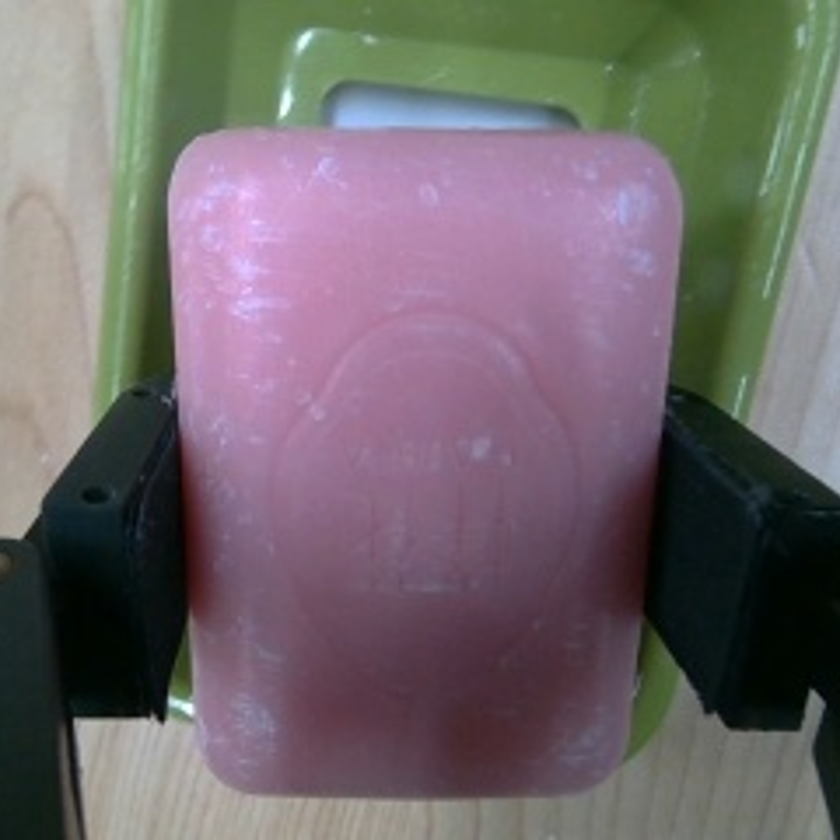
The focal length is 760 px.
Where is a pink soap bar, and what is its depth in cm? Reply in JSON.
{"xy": [425, 271], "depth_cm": 7.2}
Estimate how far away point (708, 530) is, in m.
0.08
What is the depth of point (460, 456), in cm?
7.6
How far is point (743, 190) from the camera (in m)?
0.10
